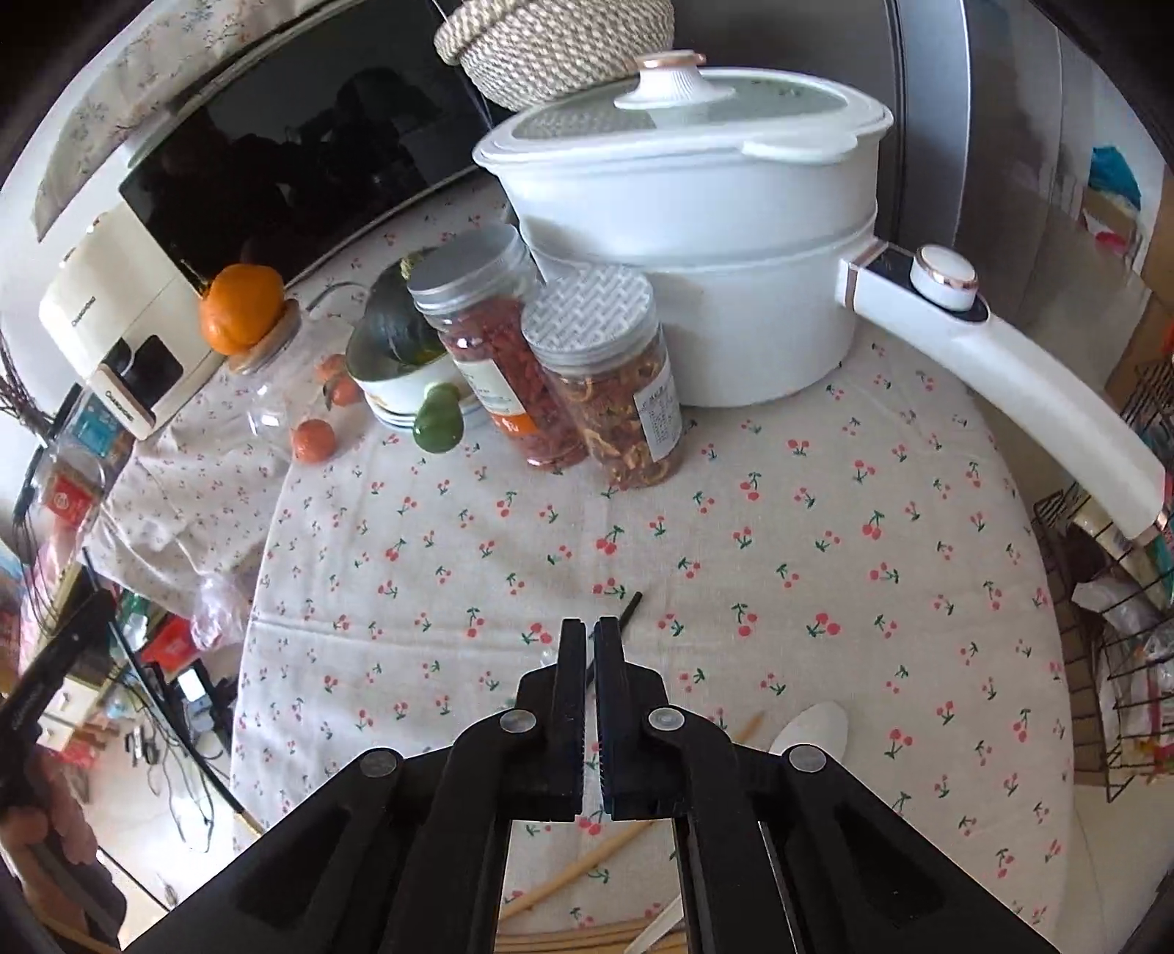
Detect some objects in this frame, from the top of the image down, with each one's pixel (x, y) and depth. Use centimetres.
1. white electric cooking pot: [745, 198]; 13.7 cm
2. jar of dried food: [475, 288]; 17.3 cm
3. orange fruit: [243, 303]; 23.5 cm
4. jar of dried food: [596, 333]; 16.9 cm
5. small orange tomato: [332, 365]; 33.8 cm
6. clear glass jar: [279, 379]; 29.6 cm
7. small orange tomato: [343, 390]; 36.7 cm
8. small orange tomato: [313, 440]; 34.2 cm
9. white spoon: [824, 725]; 17.8 cm
10. wooden chopstick: [611, 845]; 17.7 cm

